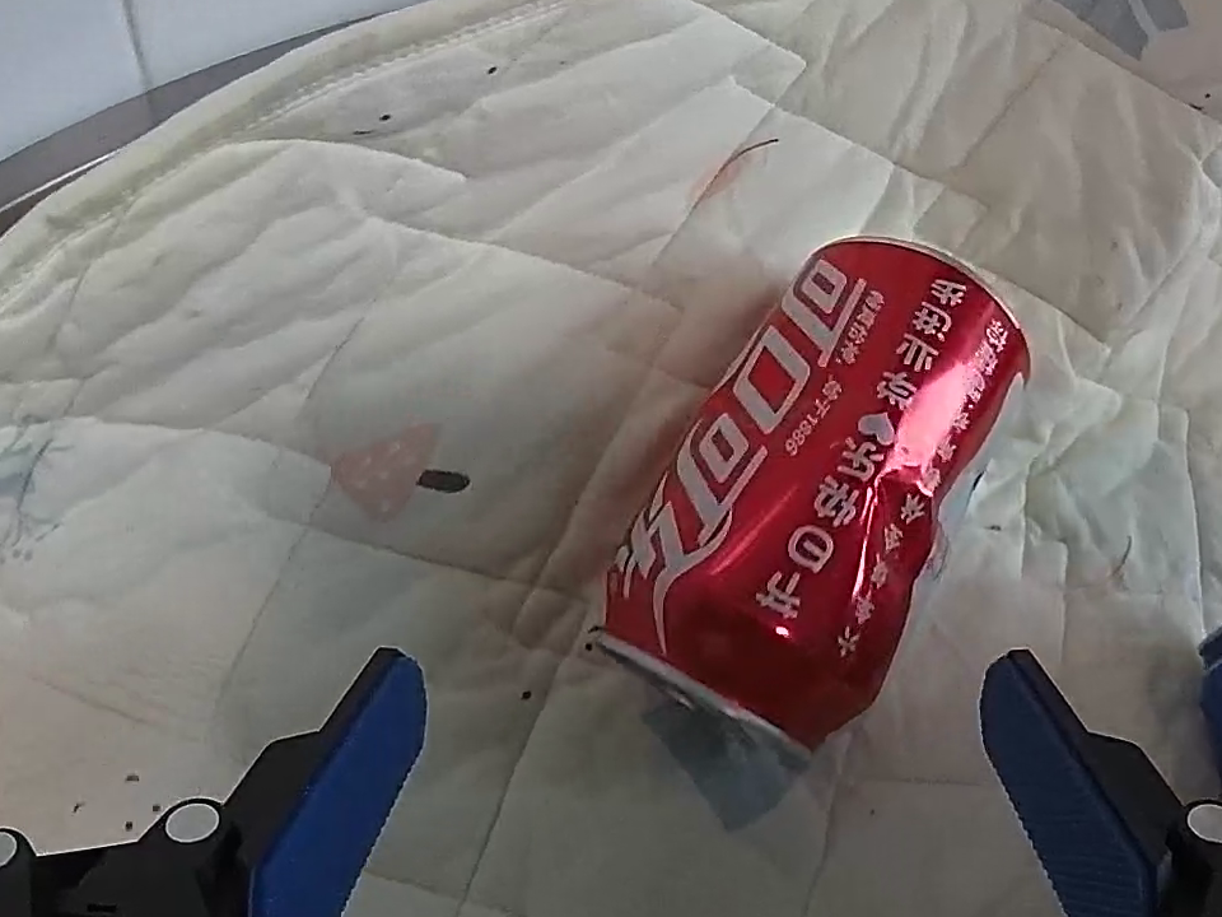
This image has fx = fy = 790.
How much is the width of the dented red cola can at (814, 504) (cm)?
5.6 cm
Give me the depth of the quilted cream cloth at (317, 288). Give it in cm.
16.0 cm
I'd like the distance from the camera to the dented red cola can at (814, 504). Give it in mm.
143 mm
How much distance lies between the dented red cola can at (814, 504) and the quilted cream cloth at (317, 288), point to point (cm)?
11.8 cm
